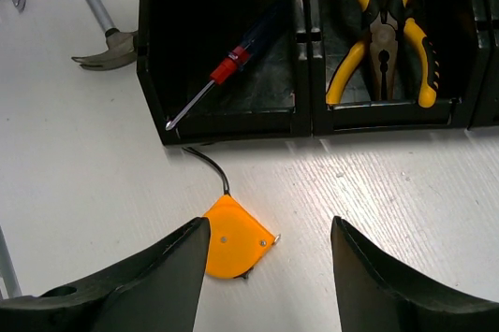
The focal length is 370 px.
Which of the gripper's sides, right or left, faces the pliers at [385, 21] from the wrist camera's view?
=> Right.
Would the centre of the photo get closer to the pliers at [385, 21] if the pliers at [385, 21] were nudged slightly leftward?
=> Yes.
